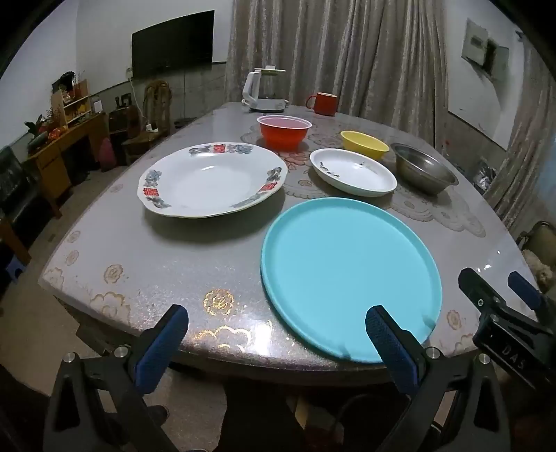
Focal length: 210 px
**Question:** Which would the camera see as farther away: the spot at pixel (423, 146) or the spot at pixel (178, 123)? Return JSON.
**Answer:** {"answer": "spot at pixel (178, 123)"}

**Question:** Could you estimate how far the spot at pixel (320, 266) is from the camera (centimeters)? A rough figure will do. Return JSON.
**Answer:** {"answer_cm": 21}

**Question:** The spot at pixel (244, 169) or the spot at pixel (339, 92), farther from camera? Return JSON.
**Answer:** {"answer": "spot at pixel (339, 92)"}

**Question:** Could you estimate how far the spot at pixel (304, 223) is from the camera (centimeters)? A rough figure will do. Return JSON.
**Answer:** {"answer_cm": 24}

